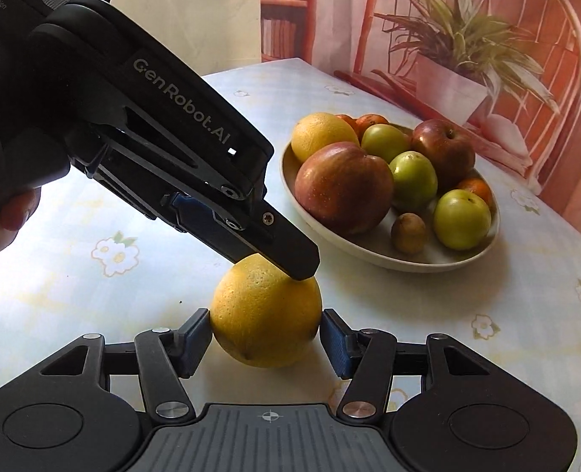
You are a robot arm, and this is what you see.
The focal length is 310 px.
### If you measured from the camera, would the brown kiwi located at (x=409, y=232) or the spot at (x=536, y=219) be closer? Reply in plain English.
The brown kiwi located at (x=409, y=232) sits closer.

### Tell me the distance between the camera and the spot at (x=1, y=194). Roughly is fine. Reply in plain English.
About 8 centimeters.

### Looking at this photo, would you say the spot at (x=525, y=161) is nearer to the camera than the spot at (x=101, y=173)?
No

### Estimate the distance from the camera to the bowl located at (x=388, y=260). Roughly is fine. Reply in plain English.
Maybe 19 centimeters.

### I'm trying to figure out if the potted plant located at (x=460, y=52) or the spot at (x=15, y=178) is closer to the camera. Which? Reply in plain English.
It's the spot at (x=15, y=178).

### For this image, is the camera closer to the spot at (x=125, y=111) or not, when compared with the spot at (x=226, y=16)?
Yes

